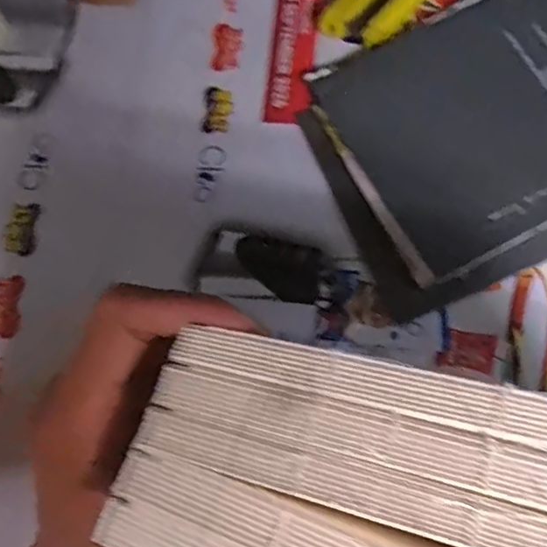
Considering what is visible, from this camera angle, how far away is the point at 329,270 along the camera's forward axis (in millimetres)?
356

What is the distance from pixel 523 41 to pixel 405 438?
331 mm

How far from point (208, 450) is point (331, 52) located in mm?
325

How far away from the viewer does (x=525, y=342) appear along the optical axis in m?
0.317

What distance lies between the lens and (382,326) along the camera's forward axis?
335mm

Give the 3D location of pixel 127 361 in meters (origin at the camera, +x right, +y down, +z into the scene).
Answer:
(-0.046, 0.029, 0.191)

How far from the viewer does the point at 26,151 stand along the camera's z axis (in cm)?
42.1

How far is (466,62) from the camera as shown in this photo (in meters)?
0.387

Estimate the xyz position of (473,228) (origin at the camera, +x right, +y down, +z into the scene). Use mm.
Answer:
(121, -27, 340)

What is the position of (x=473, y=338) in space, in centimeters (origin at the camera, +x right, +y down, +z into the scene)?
(11.8, 3.8, 32.4)

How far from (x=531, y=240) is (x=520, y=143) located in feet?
0.216

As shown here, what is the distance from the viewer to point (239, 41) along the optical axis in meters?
0.436

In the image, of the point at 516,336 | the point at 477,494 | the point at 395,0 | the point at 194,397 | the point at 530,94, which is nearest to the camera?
the point at 477,494

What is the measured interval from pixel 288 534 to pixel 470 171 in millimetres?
270

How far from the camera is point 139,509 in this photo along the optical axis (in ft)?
0.539

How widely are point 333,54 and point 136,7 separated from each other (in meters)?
0.146

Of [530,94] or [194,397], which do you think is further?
[530,94]

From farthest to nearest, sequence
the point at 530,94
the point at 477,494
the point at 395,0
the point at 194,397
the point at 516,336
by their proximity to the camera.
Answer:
the point at 395,0 > the point at 530,94 > the point at 516,336 > the point at 194,397 > the point at 477,494

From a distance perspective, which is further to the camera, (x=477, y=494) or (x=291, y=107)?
(x=291, y=107)

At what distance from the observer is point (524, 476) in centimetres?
15.0

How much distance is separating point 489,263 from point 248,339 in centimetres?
20.5

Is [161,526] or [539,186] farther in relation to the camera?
[539,186]

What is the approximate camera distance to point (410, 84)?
390 mm
